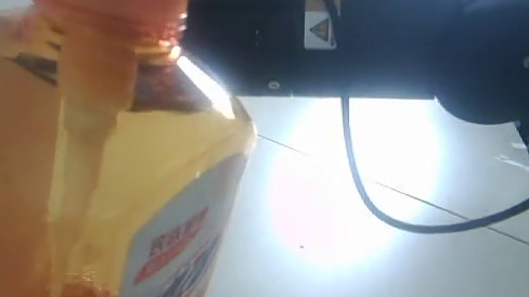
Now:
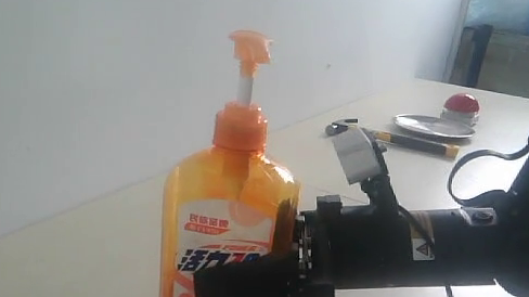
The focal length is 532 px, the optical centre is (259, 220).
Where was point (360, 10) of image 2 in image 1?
out of view
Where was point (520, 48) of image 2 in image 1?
out of view
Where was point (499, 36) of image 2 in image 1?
out of view
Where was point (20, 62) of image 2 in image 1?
out of view
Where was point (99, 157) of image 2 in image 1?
out of view
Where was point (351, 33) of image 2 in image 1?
out of view
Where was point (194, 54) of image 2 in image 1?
out of view
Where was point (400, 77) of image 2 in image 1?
out of view
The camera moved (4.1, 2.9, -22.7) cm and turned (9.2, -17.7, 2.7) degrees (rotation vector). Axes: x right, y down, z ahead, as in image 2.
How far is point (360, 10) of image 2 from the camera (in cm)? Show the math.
In image 1: out of view, so can't triangulate
Depth: about 127.3 cm
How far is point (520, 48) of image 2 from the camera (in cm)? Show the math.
In image 1: out of view, so can't triangulate
Depth: about 292.3 cm
